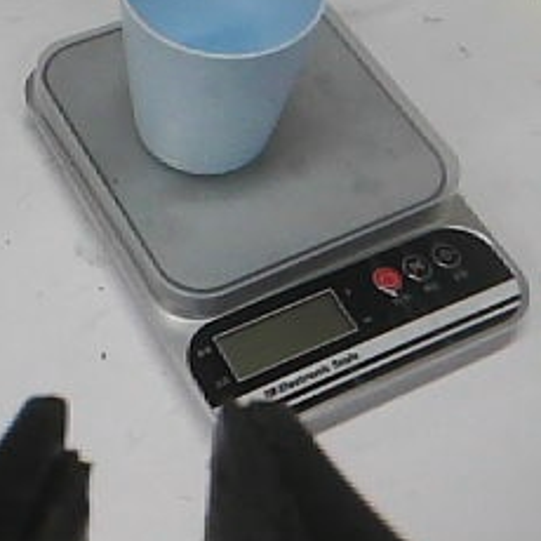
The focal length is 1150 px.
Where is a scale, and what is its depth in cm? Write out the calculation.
Location: (321, 278)
Opposite edges: (129, 279), (418, 114)
Apparent size = √((418 - 129)² + (279 - 114)²) = 333 px
Actual size ≈ 14.4 cm
Distance from the camera = focal length × actual size / apparent size = 1150 × 14.4 / 333 = 49.7 cm
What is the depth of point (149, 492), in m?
0.42
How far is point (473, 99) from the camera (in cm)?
54.9
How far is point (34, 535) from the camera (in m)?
0.09
